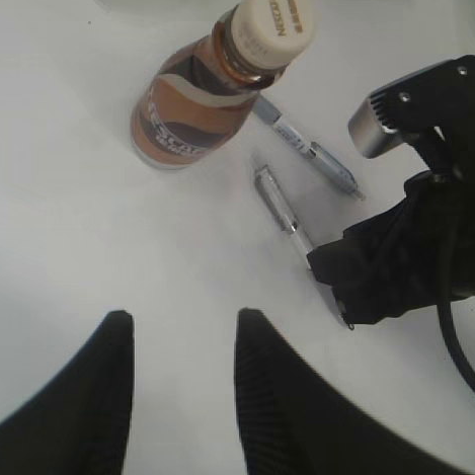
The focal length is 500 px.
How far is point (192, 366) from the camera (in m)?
0.339
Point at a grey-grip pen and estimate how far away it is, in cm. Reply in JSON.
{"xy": [319, 156], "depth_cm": 38.6}
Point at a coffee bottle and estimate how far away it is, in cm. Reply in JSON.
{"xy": [198, 102], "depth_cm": 25.3}
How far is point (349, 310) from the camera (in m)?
0.347
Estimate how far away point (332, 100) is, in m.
0.406
